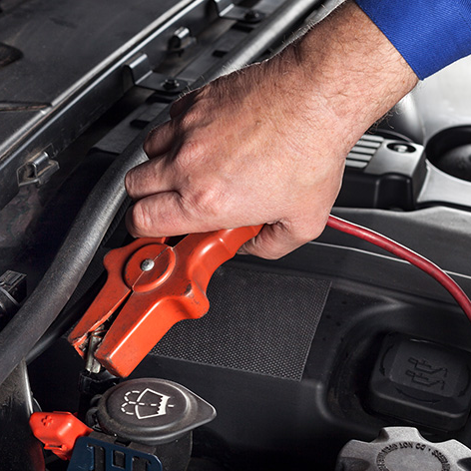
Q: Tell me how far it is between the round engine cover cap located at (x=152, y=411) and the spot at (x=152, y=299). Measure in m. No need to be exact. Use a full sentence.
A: Between the round engine cover cap located at (x=152, y=411) and the spot at (x=152, y=299), the distance is 0.07 meters.
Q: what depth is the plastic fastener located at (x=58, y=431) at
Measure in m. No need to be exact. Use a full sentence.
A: Measured from the camera, the plastic fastener located at (x=58, y=431) is 0.58 meters away.
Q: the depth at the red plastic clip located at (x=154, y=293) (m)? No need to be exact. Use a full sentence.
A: The red plastic clip located at (x=154, y=293) is at a depth of 0.61 meters.
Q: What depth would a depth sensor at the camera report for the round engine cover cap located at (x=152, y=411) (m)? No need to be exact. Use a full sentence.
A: In this image, the depth of the round engine cover cap located at (x=152, y=411) is roughly 0.57 meters.
